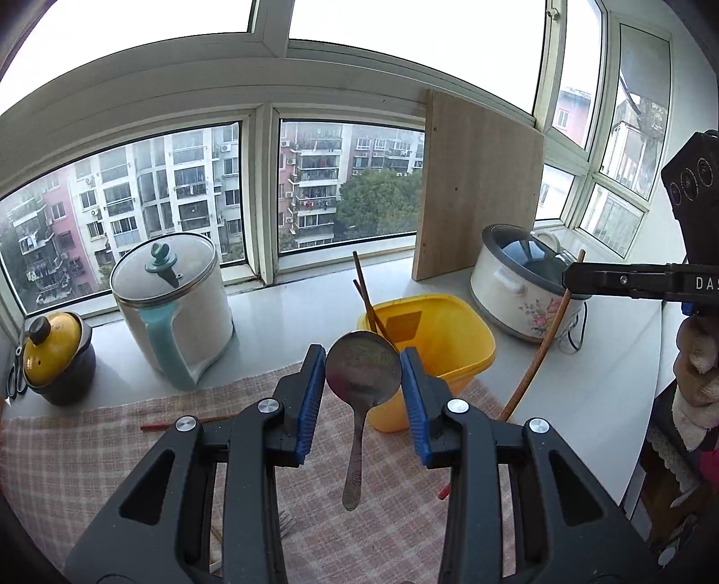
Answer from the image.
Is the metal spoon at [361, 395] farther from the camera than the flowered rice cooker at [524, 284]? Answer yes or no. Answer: No
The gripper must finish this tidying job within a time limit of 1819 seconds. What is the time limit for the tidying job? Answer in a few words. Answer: 1819 seconds
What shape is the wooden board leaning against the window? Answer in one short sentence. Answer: The wooden board is rectangular.
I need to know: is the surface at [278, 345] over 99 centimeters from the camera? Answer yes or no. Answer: No
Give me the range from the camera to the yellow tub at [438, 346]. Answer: Around 37.2 centimeters
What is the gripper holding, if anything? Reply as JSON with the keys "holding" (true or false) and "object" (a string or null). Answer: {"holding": true, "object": "metal spoon"}
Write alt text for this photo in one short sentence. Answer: A gripper works over a kitchen counter beside windows that look out on apartment buildings.
